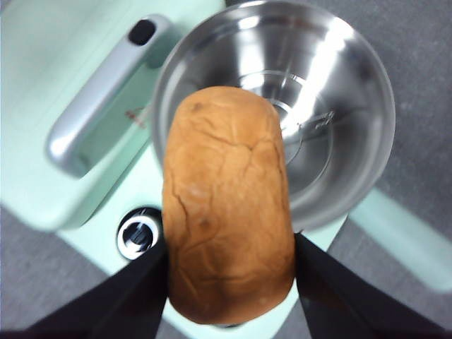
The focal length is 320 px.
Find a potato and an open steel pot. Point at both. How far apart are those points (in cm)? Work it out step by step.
Potato: pixel (227, 205), depth ≈ 10.1 cm
Open steel pot: pixel (339, 106), depth ≈ 23.6 cm
Gap in the image plane ≈ 9.9 cm
Depth gap = 23.6 − 10.1 = 13.5 cm
Straight-line distance = √(gap in the image plane² + depth gap²) = √(9.9² + 13.5²) = 16.7 cm
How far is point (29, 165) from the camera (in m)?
0.26
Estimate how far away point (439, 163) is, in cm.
33.2
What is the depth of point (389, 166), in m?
0.33
